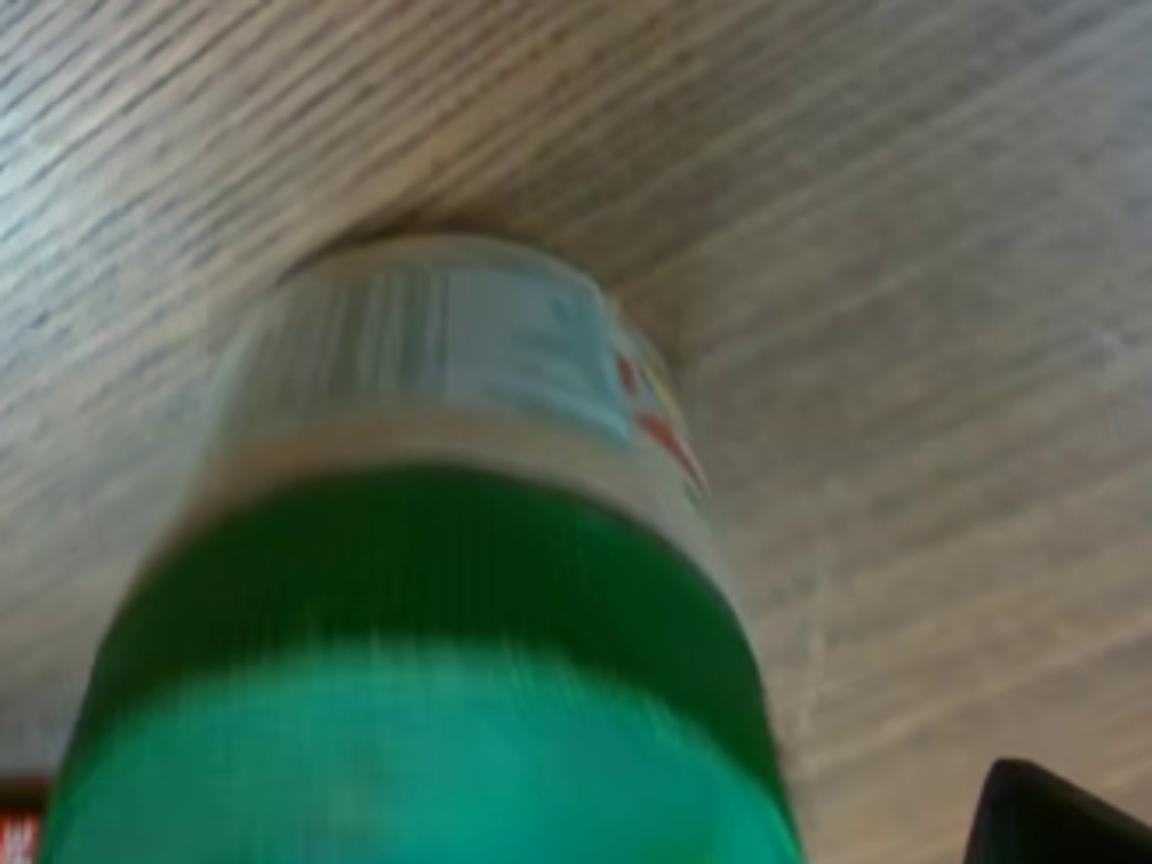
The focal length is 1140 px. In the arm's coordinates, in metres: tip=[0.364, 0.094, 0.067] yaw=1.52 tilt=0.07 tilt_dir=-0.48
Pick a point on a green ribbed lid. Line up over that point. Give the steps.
Green ribbed lid: pixel (418, 813)
Spot straight below the gripper: (417, 813)
Gap right in the picture ~ 0.001 m
Gap up in the picture ~ 0.006 m
Picture right, in the arm's axes = (cos(yaw), sin(yaw)) = (cos(1.52), sin(1.52)) = (0.051, 0.999)
Picture up, in the arm's axes = (-sin(yaw), cos(yaw)) = (-0.999, 0.051)
Move = gap right * picture right + gap up * picture up = 0.001 * (0.051, 0.999) + 0.006 * (-0.999, 0.051) = (-0.006, 0.001) m
Target = tip + move = (0.364, 0.094) + (-0.006, 0.001) = (0.358, 0.095) m
Distance to move = sqrt((-0.006)**2 + 0.001**2) = 0.006 m
Lined up before moving (within 0.02 m)? 0.006 < 0.02, so yes
